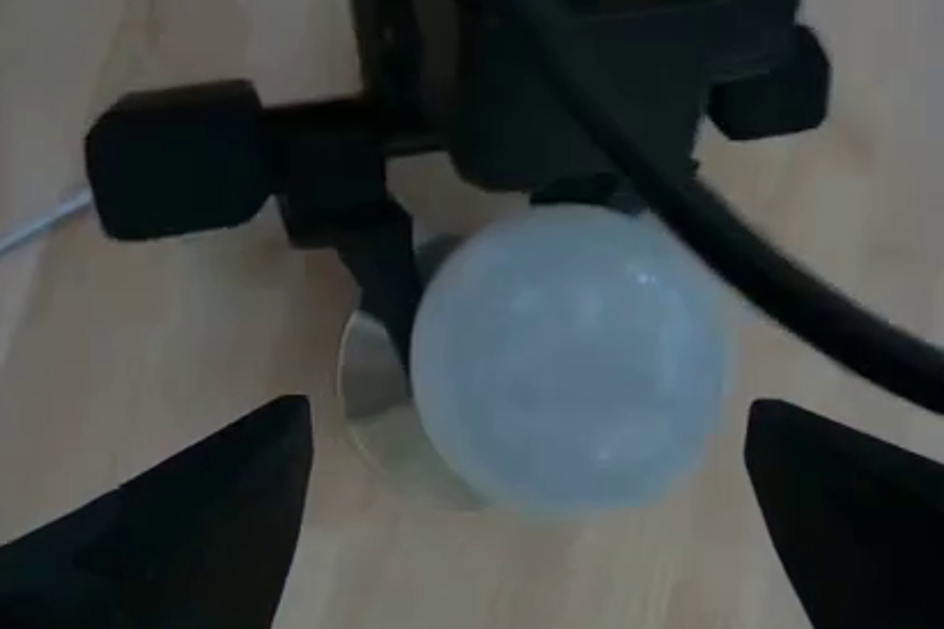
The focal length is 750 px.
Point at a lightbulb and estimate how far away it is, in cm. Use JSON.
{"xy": [566, 384], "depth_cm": 13.7}
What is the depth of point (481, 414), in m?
0.138
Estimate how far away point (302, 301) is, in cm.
27.5
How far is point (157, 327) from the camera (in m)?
0.266
